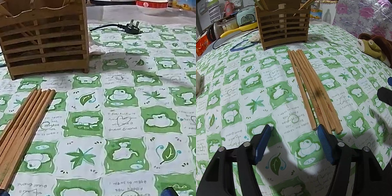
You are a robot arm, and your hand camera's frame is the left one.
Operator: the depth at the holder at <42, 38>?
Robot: 300 mm.
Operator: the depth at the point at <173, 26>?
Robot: 526 mm.
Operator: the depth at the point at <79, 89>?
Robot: 292 mm.
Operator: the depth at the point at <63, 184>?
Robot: 172 mm.
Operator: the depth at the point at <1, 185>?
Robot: 169 mm.
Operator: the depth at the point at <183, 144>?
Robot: 200 mm.
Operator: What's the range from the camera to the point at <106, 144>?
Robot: 208 mm.
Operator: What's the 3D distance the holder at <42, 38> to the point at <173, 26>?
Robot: 392 mm.
